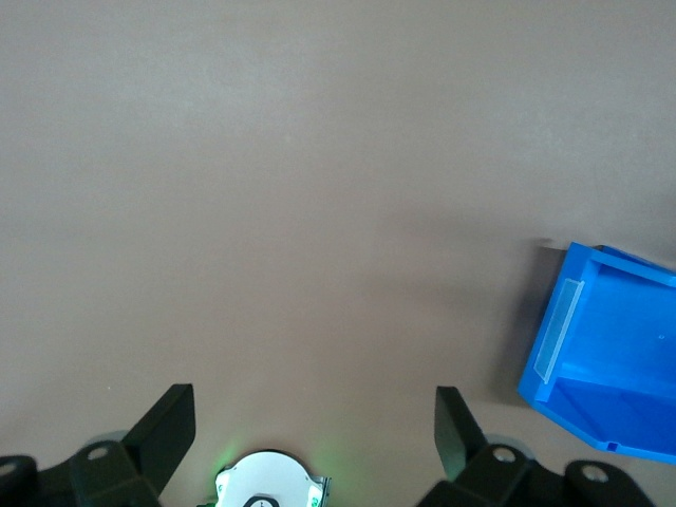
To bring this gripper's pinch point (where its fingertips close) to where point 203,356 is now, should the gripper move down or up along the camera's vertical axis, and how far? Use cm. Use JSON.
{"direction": "down", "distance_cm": 9.7}

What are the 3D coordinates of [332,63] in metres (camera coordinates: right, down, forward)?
(-0.012, -0.259, 0.543)

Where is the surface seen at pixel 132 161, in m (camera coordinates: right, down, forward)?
(-0.300, -0.139, 0.585)

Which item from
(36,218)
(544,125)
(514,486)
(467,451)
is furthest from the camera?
(36,218)

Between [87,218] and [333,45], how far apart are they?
1.432 feet

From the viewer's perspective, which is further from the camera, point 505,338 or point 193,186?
point 505,338

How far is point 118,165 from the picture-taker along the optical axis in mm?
587

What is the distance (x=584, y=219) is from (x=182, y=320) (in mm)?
624

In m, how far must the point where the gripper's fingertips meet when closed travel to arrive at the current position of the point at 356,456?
0.60

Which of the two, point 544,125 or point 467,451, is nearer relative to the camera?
point 467,451

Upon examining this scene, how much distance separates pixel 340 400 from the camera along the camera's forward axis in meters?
0.67

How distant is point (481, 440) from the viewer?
0.12 meters

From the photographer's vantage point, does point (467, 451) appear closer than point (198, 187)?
Yes

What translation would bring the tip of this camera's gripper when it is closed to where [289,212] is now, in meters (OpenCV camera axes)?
(-0.064, -0.128, 0.432)

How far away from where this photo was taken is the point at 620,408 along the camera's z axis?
606 mm

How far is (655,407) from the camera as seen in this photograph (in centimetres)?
62.6

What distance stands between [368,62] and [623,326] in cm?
54.6

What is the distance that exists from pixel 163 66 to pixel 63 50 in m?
0.14

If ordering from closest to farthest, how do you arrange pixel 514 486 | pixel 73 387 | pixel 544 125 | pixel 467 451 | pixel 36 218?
pixel 514 486 → pixel 467 451 → pixel 544 125 → pixel 36 218 → pixel 73 387

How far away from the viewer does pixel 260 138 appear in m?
0.57

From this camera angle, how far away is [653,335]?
62.5cm

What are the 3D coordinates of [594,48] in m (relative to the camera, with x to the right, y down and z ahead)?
(0.328, -0.272, 0.526)

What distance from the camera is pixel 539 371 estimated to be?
0.59 metres

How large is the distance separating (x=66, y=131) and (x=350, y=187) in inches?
16.24

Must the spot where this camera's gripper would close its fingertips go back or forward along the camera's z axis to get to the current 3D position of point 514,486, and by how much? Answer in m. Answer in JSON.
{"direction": "back", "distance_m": 0.070}

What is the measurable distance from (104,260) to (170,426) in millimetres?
584

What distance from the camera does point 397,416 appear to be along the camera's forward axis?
67.7 centimetres
